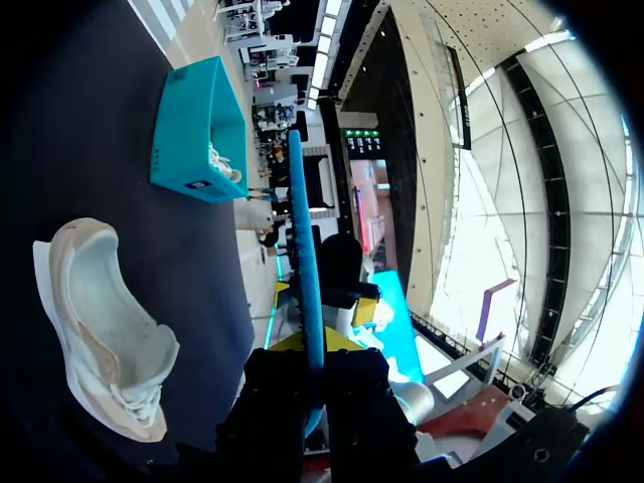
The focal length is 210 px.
Relative to the camera, point (394,138) is deeper than point (464,359) by 13.9 ft.
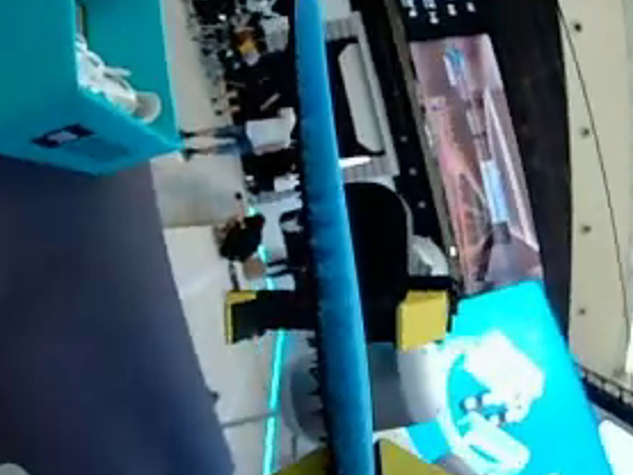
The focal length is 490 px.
Relative to the camera, point (462,211) is deeper than point (618,329) by 4.0 ft.
